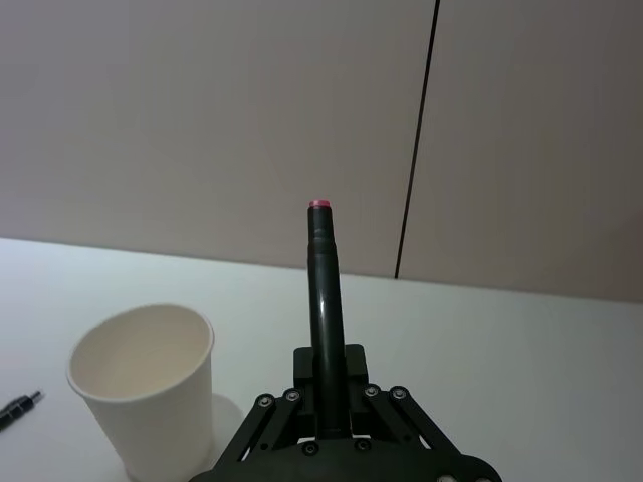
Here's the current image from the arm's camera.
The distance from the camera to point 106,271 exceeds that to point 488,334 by 9 cm.
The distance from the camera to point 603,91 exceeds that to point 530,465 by 6 cm.
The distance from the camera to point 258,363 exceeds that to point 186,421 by 14 cm.
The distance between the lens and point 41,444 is 32 cm.
